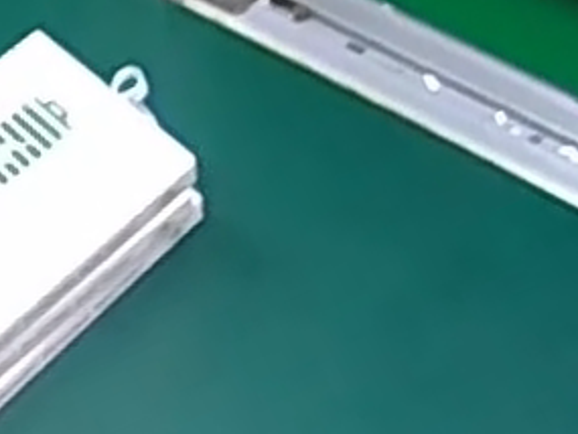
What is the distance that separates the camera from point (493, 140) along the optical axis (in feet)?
1.75

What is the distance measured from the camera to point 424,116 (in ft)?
1.76

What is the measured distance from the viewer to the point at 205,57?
55.3 cm

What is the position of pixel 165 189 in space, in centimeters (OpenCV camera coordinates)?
(-4.0, -0.9, 47.0)

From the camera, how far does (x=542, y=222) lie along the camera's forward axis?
1.698 feet

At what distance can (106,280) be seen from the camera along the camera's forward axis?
0.47 meters

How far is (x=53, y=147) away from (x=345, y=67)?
0.418 feet

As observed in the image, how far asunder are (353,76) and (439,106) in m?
0.03

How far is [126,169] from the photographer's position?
0.47 m

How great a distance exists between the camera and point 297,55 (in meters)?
0.55

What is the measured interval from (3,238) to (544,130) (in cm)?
20.1

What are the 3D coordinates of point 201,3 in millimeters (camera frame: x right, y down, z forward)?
(-33, -82, 557)

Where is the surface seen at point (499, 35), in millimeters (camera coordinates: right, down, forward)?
(82, -71, 578)

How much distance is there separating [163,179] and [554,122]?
15.2cm

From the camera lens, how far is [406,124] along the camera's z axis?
21.03 inches

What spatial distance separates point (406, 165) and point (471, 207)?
0.03m

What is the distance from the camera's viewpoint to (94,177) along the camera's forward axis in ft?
1.54
